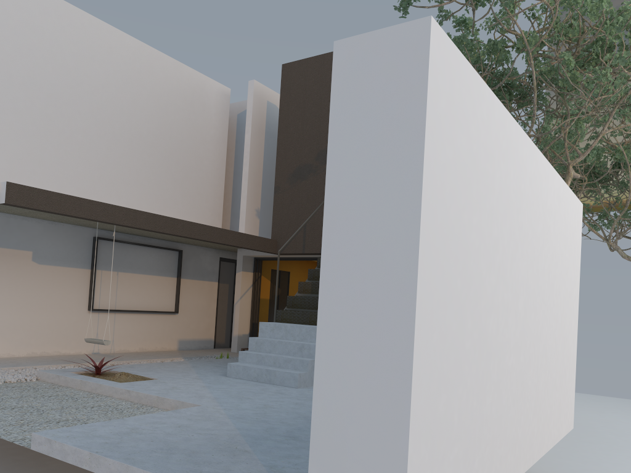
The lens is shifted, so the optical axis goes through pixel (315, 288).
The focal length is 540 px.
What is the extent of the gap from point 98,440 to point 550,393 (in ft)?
11.8

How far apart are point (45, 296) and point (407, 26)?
808cm

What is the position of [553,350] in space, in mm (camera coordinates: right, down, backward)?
(2050, 541, -4683)

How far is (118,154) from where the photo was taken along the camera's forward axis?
981 cm

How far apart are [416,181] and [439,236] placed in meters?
0.30

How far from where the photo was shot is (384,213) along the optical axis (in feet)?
7.72

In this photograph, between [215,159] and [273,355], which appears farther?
[215,159]

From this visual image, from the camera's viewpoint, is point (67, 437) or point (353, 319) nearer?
point (353, 319)

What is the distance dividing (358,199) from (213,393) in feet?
12.9

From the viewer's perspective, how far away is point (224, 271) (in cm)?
1224

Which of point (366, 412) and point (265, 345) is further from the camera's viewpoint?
point (265, 345)

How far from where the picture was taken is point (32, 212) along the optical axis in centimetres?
799

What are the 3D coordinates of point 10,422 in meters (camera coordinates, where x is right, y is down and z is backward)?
(-2.53, 1.11, -4.51)

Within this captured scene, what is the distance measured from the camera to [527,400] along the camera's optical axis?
3.94 metres

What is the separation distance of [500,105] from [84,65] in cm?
830

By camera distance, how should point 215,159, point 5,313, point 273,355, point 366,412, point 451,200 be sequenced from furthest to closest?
1. point 215,159
2. point 5,313
3. point 273,355
4. point 451,200
5. point 366,412

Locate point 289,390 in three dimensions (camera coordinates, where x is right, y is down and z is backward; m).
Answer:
(-0.31, 1.20, -6.37)

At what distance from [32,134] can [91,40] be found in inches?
81.5

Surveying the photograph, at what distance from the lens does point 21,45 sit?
329 inches

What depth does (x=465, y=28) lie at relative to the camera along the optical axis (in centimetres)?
788

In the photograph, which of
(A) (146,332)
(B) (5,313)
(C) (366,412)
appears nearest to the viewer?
(C) (366,412)

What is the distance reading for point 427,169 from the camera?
2299mm

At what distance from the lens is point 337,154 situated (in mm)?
2510
